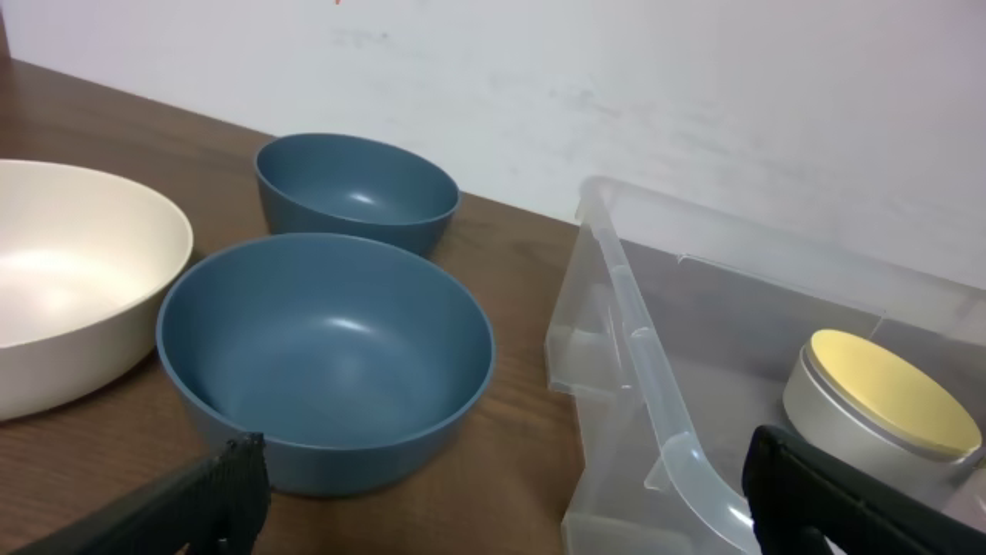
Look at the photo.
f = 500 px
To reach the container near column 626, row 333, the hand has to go right.
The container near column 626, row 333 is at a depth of 209 millimeters.
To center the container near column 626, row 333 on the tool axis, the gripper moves 55 millimeters right and 41 millimeters down.
